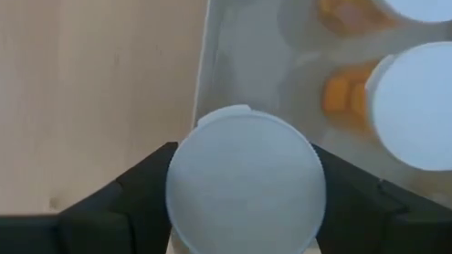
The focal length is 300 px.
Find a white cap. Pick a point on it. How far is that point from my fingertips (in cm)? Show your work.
Where the fingertips would meet: pixel (231, 161), depth ~ 10.9 cm
White cap: pixel (247, 179), depth ~ 8.2 cm
Ahead = object depth - fingertip depth = 8.2 - 10.9 = -2.7 cm
Right of the fingertips ~ 0.2 cm
Down from the fingertips ~ 0.0 cm
Total distance = sqrt(ahead**2 + right**2 + down**2) = sqrt((-2.7)**2 + 0.2**2 + 0.0**2) = 2.7 cm
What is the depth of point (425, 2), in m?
0.095
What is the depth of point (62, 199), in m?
0.178
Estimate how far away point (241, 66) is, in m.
0.166
